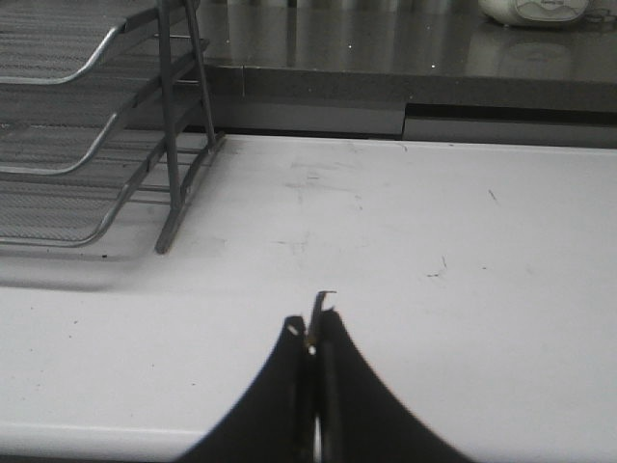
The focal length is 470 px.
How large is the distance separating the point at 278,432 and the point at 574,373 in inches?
12.90

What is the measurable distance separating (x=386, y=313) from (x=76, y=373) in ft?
0.730

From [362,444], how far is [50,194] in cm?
52.3

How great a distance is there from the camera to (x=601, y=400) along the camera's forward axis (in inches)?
12.10

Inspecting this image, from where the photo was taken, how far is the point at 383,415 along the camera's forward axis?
0.072m

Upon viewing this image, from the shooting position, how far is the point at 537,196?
1.802ft

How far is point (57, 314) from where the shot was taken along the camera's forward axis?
358mm

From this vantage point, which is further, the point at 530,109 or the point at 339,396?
the point at 530,109

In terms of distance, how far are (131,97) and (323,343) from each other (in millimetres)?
343

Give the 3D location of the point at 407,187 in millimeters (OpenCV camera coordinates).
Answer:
(120, -39, 558)

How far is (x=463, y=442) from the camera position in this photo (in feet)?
0.918

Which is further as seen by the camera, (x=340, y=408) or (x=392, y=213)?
(x=392, y=213)

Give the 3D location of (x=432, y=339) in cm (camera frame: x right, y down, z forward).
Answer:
(9.3, 8.7, 34.9)

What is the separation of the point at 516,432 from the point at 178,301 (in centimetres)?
25.1

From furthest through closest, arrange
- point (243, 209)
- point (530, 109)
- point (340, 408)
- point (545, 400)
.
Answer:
point (530, 109) → point (243, 209) → point (545, 400) → point (340, 408)

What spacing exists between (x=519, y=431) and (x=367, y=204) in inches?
11.09

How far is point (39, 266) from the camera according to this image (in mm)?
408

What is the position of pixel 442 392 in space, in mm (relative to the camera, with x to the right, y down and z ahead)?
(89, 111, 310)

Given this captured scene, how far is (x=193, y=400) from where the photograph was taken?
29.8 centimetres

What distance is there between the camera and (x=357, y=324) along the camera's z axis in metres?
0.360

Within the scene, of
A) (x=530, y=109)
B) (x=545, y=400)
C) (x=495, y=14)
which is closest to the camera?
(x=545, y=400)

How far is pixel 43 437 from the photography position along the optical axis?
276 mm

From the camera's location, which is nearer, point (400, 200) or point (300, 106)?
point (400, 200)
